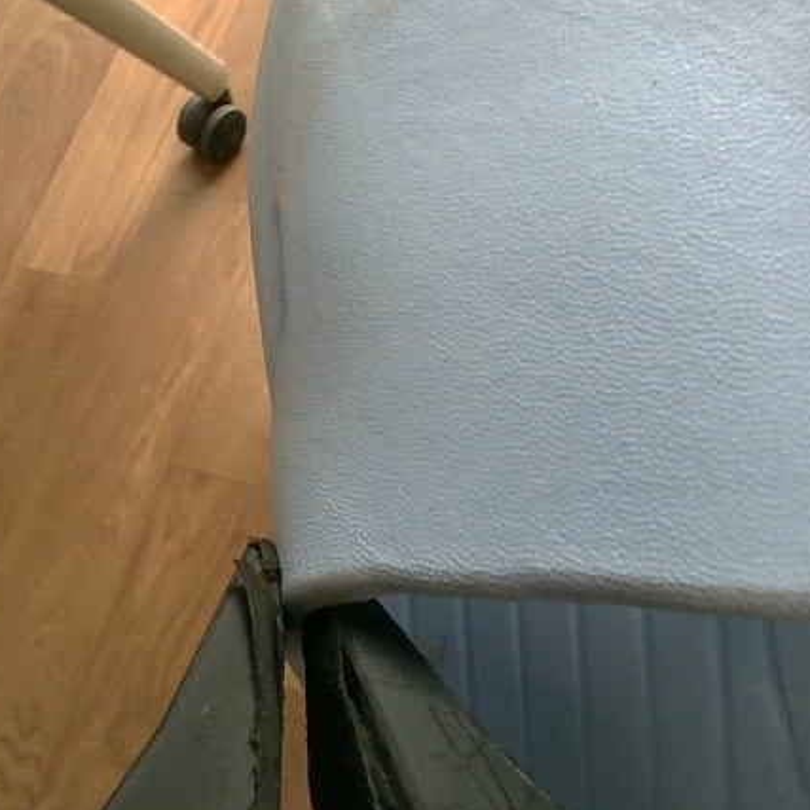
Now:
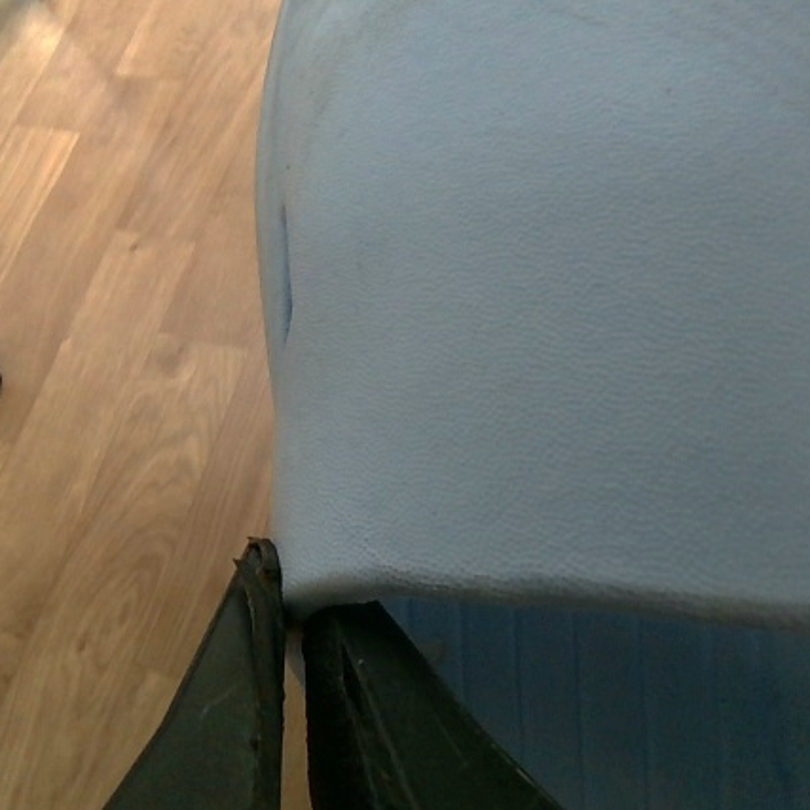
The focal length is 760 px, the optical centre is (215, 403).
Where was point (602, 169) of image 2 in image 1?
moved
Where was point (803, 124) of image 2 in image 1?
moved
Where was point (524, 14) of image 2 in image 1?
moved
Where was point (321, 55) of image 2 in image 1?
moved
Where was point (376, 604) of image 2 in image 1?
on the gripper
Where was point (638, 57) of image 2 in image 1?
moved
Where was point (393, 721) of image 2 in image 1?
on the gripper
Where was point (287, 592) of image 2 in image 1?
on the gripper
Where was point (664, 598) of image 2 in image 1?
on the gripper
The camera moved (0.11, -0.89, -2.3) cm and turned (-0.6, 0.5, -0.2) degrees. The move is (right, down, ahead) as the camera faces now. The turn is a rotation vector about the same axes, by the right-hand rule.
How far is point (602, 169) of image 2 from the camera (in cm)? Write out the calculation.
In image 1: it moved, so can't triangulate
Depth by eye ≈ 7.1 cm
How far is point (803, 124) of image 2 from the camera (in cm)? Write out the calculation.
In image 1: it moved, so can't triangulate
Depth by eye ≈ 6.8 cm
